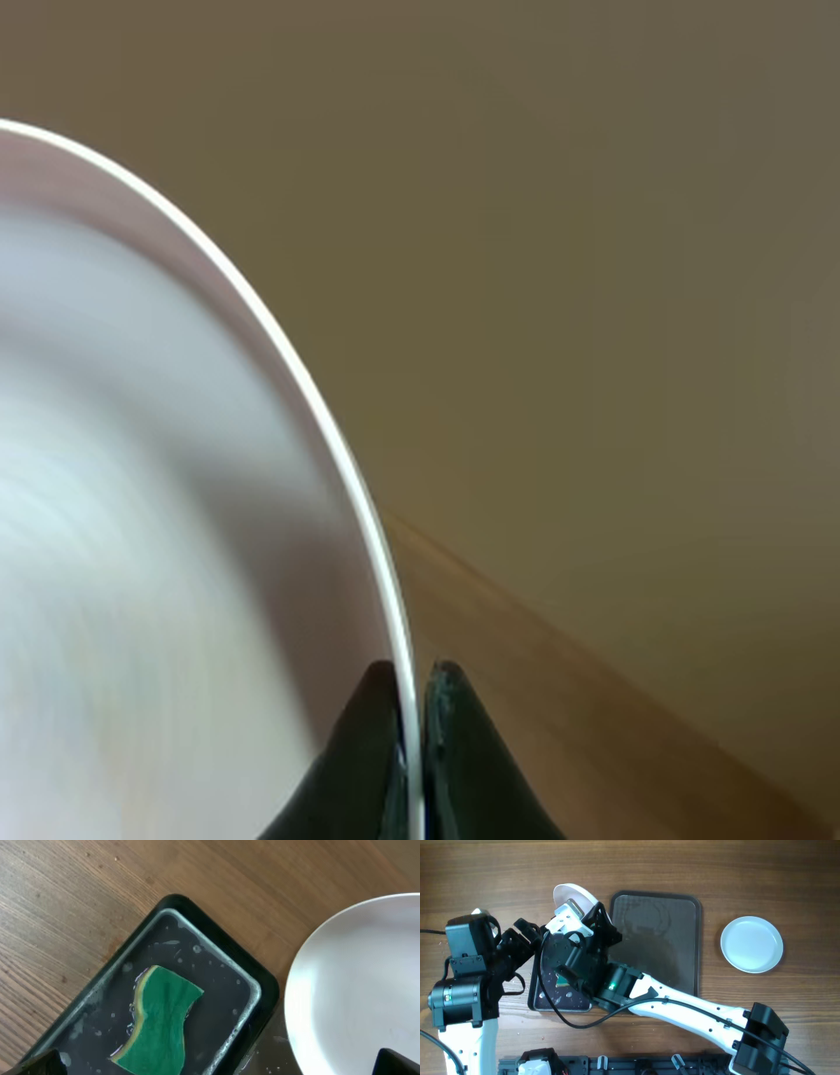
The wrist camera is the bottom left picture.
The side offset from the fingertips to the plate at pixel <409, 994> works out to 124 millimeters right.
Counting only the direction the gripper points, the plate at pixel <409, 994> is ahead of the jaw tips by 97 millimeters.
